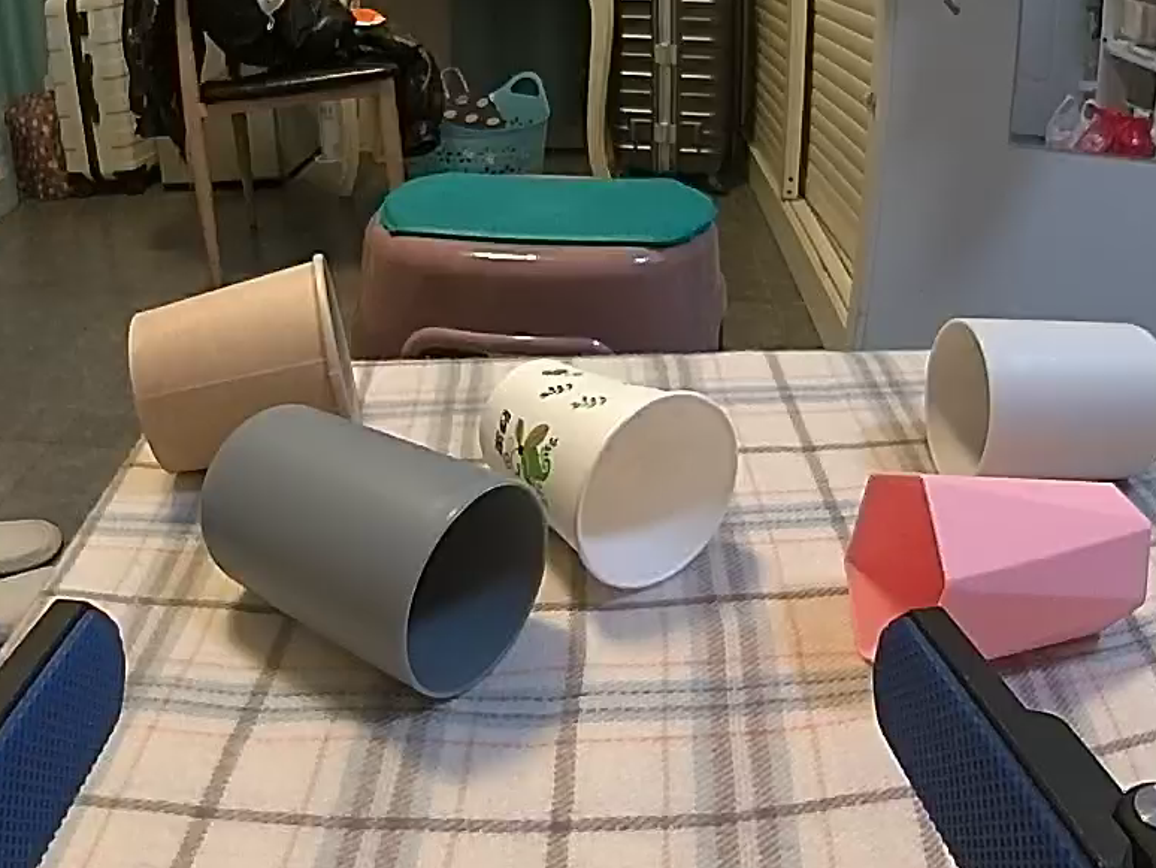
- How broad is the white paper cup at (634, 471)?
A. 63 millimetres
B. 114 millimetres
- A. 63 millimetres
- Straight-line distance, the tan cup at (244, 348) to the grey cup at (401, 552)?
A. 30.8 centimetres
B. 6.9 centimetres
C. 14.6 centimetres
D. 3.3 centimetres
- C. 14.6 centimetres
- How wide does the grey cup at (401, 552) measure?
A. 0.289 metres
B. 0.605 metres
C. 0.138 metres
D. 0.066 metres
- D. 0.066 metres
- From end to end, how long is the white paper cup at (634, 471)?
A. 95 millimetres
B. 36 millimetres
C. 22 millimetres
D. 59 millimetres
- A. 95 millimetres
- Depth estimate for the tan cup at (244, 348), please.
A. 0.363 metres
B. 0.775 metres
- A. 0.363 metres
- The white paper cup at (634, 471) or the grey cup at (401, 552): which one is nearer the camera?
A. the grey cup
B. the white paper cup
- A. the grey cup
